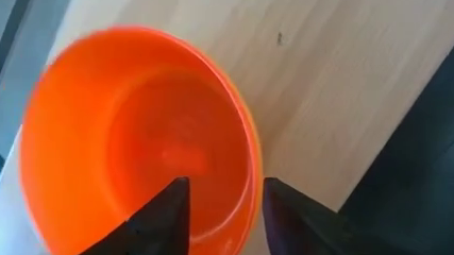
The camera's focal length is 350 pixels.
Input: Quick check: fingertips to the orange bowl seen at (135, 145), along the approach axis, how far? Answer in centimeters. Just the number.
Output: 6.1
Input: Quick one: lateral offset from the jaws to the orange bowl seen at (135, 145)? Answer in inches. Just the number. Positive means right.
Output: -1.6
